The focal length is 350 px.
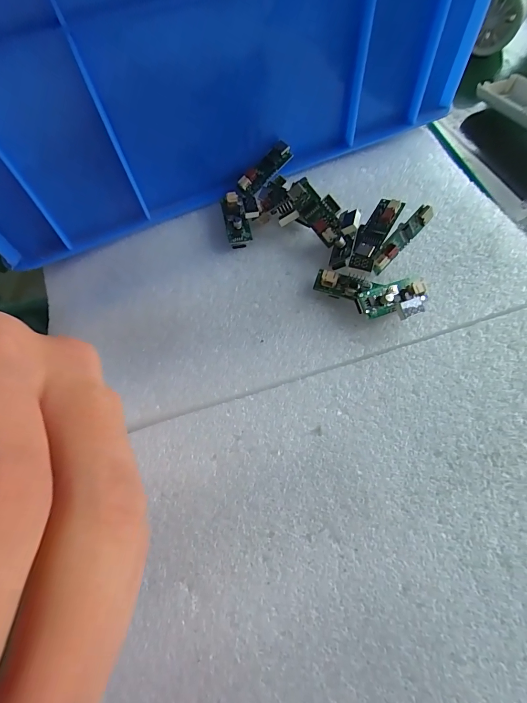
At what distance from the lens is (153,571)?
133mm

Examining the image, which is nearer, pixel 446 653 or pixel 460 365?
pixel 446 653

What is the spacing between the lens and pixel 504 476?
14.2 centimetres

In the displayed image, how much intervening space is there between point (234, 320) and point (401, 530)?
0.394 ft

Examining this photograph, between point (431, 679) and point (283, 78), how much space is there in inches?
13.24

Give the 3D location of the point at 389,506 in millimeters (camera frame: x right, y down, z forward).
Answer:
(50, 61, 139)

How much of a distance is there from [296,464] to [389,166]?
8.06 inches

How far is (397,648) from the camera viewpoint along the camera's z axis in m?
0.12

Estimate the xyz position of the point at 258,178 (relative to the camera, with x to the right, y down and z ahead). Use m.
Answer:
(-0.003, -0.108, 0.221)

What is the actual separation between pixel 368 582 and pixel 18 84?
0.24 metres

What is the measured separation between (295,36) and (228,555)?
0.28 meters

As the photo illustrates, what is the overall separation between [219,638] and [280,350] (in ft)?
0.38

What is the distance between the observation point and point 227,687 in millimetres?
116

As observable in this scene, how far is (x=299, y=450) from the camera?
0.493ft

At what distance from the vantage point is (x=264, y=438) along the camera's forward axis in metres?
0.15

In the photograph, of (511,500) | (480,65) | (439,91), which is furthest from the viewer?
(480,65)

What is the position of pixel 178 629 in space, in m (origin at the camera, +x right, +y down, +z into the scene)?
(-0.030, 0.098, 0.124)

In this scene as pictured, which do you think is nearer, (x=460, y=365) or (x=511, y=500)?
(x=511, y=500)

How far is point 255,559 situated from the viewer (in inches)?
5.25

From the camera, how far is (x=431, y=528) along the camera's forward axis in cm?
13.5

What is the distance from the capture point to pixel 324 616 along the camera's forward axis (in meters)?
0.12

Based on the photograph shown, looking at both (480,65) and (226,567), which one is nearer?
(226,567)

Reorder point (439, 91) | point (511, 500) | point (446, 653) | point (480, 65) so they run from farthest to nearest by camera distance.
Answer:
1. point (480, 65)
2. point (439, 91)
3. point (511, 500)
4. point (446, 653)
